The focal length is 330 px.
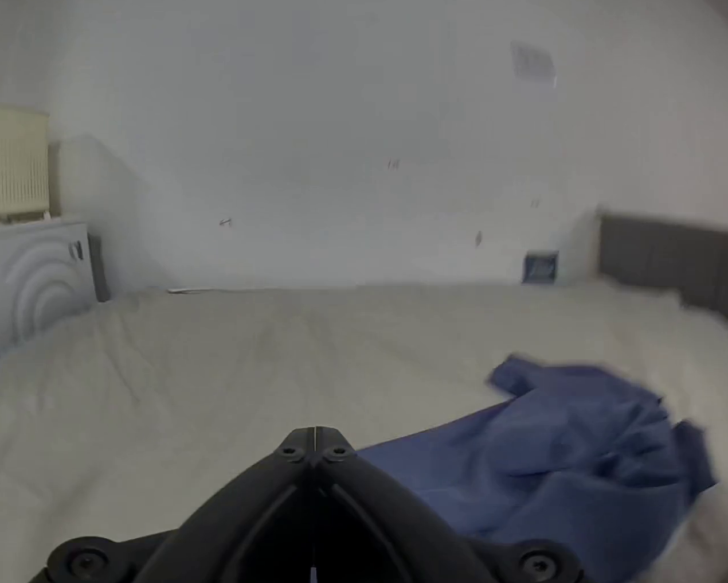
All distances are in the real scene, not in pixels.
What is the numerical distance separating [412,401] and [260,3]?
59.42 inches

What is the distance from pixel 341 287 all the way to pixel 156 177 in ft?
2.90

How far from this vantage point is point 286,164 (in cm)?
112.7

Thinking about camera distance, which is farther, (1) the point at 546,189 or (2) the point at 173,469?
(1) the point at 546,189

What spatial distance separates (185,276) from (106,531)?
1.14 meters

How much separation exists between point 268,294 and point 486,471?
2.950 ft

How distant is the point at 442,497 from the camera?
0.971 feet

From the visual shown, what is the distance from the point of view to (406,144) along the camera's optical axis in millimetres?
1148

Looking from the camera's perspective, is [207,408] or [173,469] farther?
[207,408]

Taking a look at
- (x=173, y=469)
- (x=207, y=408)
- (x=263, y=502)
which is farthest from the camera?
(x=207, y=408)

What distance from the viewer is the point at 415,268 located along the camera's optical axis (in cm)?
125.5

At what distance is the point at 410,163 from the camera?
3.824 ft

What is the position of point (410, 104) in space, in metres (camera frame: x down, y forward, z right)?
(-0.703, 1.114, 0.199)

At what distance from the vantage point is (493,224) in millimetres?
1243

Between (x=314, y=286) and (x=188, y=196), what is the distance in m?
0.62

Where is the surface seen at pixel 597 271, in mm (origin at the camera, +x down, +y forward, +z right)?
(-82, 1239, 1046)

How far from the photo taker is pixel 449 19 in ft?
3.41

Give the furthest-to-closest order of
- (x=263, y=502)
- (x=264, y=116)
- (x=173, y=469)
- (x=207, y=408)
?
(x=264, y=116), (x=207, y=408), (x=173, y=469), (x=263, y=502)

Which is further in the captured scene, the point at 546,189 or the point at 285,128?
the point at 546,189

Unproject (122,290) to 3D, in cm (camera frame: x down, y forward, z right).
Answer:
(-0.3, 117.5, -105.6)

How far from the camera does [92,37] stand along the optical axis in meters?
0.86

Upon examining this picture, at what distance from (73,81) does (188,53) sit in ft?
2.21

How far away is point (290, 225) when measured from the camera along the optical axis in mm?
1179
